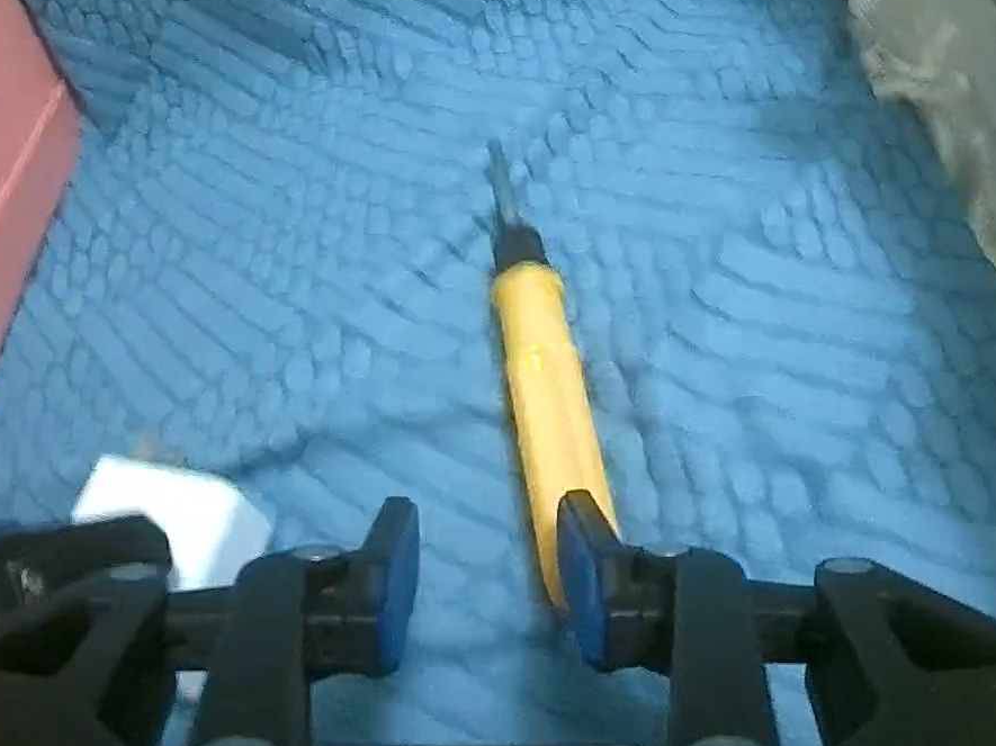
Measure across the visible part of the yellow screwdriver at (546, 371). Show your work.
Actual size ≈ 1.9 cm
Edge pixels: (507, 379), (580, 365)
Apparent size = √((580 − 507)² + (379 − 365)²) = 74 px
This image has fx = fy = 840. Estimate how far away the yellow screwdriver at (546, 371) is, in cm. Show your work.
Distance from the camera = focal length × actual size / apparent size = 840 × 1.9 / 74 = 21.6 cm
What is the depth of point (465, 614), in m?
0.199
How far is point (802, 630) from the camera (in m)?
0.088
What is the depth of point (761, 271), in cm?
24.1
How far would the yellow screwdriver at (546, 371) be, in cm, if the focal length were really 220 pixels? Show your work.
Distance from the camera = focal length × actual size / apparent size = 220 × 1.9 / 74 = 5.6 cm
